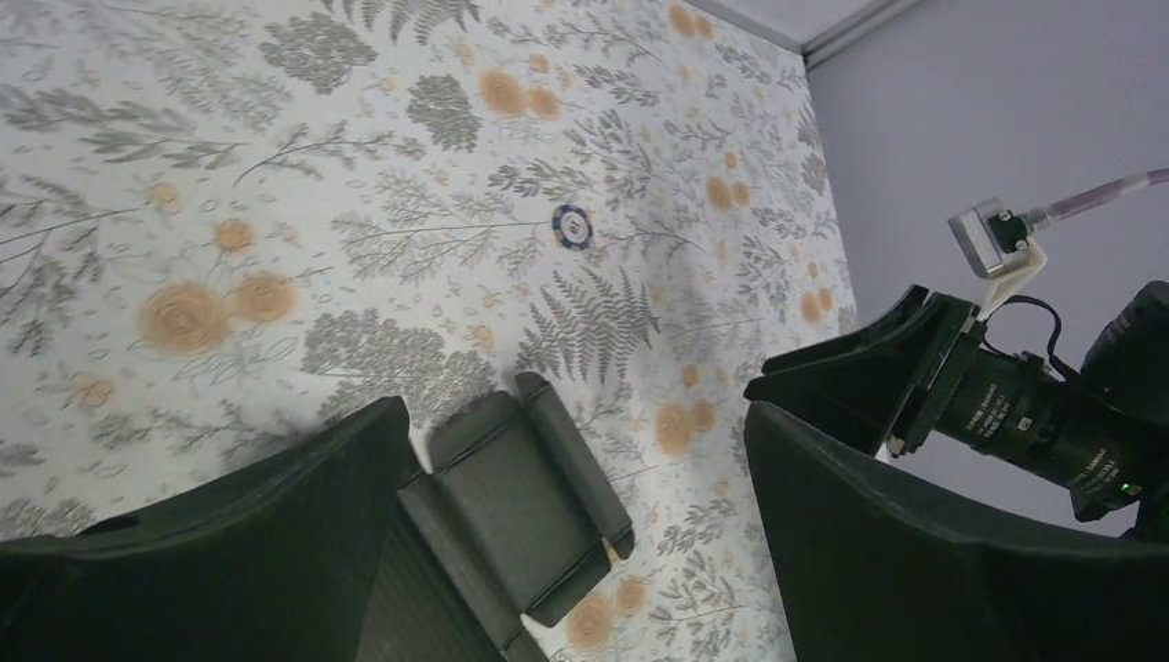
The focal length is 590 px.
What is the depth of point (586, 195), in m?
0.510
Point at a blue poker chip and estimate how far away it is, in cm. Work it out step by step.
Pixel: (570, 219)
Endpoints: (563, 206), (581, 249)
Apparent size = sqrt((581 - 563)^2 + (249 - 206)^2) = 47 px
Actual size ≈ 3.9 cm
Depth = focal length * actual size / apparent size = 590 * 3.9 / 47 = 49.0 cm
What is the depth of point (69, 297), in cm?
28.5
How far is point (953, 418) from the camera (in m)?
0.329
